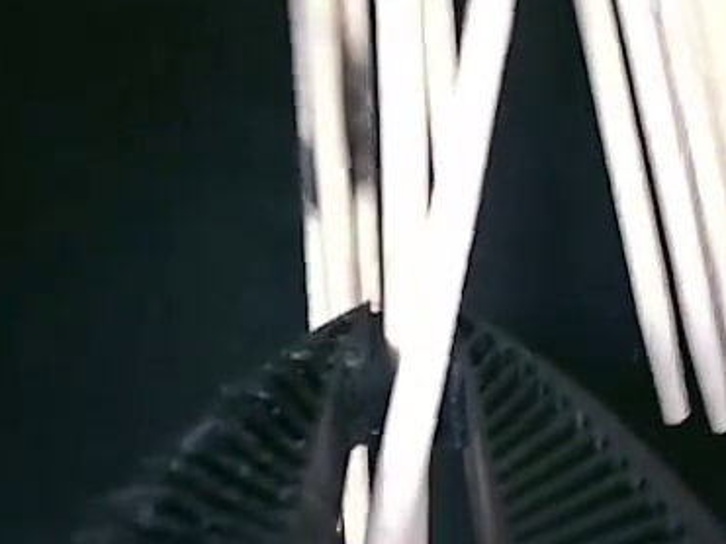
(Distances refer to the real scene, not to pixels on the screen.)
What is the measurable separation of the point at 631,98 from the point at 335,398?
0.263ft

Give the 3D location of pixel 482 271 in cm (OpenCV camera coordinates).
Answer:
(2.2, 0.0, 16.5)

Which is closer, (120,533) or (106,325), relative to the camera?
(120,533)

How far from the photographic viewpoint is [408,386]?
128 millimetres

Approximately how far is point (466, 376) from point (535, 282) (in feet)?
0.166

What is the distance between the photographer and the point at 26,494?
0.181 metres

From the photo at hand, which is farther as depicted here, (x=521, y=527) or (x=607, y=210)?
(x=607, y=210)

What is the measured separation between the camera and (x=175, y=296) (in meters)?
0.168

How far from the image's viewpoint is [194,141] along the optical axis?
6.23 inches

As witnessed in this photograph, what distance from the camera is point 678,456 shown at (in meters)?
0.178

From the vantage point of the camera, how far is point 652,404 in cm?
17.4

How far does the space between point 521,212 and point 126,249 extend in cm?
7.2

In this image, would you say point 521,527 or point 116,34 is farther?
point 116,34

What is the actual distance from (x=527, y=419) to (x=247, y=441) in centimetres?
3.4

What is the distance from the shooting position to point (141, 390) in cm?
17.4

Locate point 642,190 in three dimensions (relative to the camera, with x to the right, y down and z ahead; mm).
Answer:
(51, -15, 158)

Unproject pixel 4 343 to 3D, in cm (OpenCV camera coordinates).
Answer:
(-6.5, 1.3, 17.1)

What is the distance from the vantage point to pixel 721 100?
0.497 feet

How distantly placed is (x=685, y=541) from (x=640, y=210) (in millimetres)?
82

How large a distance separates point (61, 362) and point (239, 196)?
46 millimetres

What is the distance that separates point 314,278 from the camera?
164mm
